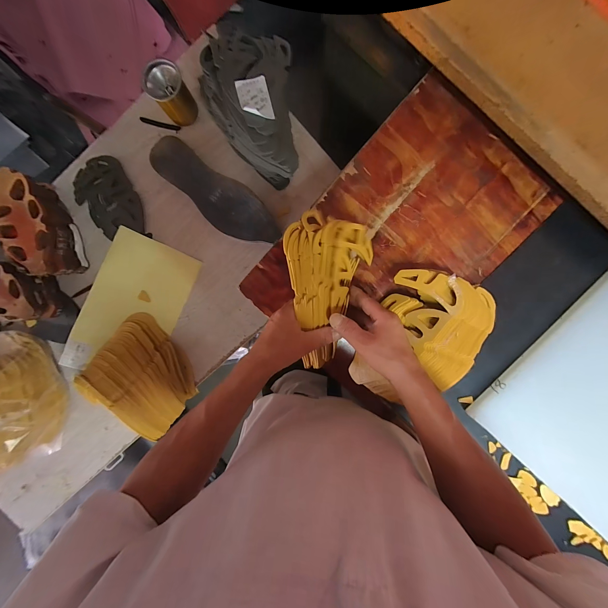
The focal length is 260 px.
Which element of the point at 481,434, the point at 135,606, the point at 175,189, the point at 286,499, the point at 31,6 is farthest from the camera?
the point at 31,6

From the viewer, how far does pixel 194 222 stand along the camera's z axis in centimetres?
61.0

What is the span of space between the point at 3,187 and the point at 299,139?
1.978ft

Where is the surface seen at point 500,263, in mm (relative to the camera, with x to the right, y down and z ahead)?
(350, -72, 469)

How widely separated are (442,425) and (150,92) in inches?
30.15

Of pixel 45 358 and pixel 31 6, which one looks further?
pixel 31 6

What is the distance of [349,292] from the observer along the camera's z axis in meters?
0.429

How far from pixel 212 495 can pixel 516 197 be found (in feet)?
2.103

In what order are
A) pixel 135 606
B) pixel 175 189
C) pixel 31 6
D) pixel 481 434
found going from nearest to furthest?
pixel 135 606
pixel 481 434
pixel 175 189
pixel 31 6

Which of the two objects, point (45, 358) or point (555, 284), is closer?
point (555, 284)

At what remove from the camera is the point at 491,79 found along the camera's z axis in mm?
375

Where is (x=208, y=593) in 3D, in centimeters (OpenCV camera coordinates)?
(-6.4, 19.5, 17.7)

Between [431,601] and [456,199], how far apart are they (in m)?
0.505

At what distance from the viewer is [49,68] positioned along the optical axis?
1.075m

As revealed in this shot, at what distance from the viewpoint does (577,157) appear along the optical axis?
0.388m

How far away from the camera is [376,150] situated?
18.14 inches

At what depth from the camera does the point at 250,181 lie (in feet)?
1.992

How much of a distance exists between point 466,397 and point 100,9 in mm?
1838

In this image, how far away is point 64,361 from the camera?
0.611 metres

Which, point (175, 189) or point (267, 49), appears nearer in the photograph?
point (267, 49)

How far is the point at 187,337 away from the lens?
0.636m

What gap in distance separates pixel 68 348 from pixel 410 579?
0.752 meters

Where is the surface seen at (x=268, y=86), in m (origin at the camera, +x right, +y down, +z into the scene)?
(-0.059, -0.364, 0.440)
